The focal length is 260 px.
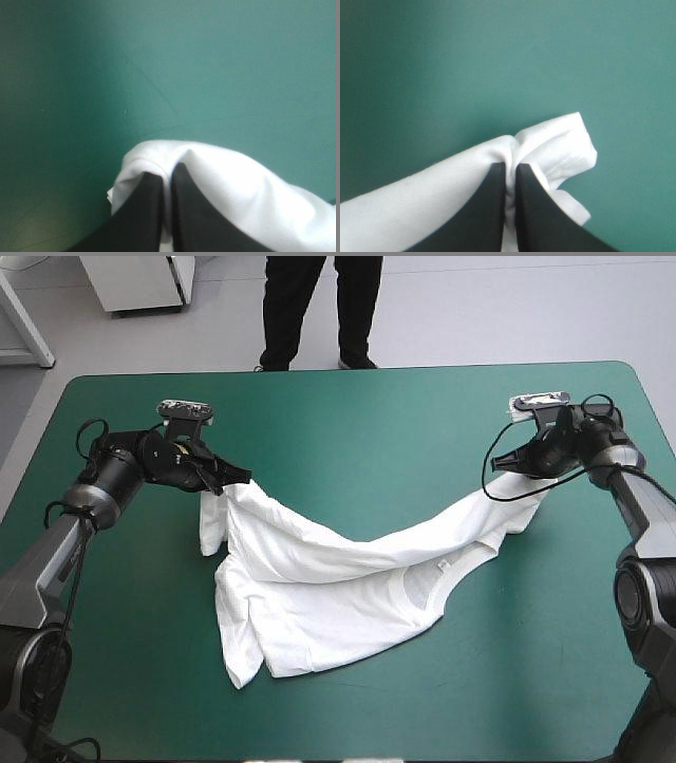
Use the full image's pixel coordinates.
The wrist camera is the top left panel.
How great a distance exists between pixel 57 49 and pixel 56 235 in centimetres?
15.9

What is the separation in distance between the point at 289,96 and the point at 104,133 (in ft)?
0.560

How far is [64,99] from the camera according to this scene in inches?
9.06

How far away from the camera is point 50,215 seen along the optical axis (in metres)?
0.212

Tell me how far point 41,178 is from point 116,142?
0.220 ft

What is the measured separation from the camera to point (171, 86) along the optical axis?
0.777 ft

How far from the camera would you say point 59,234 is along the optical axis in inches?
8.25

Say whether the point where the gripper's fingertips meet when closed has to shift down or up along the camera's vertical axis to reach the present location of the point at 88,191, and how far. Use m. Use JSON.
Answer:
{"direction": "down", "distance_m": 0.034}

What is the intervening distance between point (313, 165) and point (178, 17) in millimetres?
181

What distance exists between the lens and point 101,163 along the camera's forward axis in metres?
0.221

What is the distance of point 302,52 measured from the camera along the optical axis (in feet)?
0.817

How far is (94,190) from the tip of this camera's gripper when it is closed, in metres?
0.119

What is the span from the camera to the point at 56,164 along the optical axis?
8.63 inches

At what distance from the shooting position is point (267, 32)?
252 mm

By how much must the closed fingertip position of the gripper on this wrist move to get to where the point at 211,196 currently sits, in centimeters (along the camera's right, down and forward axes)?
(3.1, 2.8, 6.5)

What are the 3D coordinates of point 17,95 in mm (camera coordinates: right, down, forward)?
(-129, -16, 229)

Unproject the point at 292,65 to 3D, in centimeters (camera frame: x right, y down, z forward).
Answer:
(11.9, -4.5, 24.6)

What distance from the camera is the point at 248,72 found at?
24.3cm

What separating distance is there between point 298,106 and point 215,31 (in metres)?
0.103

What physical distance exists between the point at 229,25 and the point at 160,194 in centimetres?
20.5

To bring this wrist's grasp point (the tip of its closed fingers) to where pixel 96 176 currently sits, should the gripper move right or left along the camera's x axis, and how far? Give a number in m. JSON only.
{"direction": "left", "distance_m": 0.060}

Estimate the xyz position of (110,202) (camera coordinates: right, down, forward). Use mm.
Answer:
(-46, 74, 215)
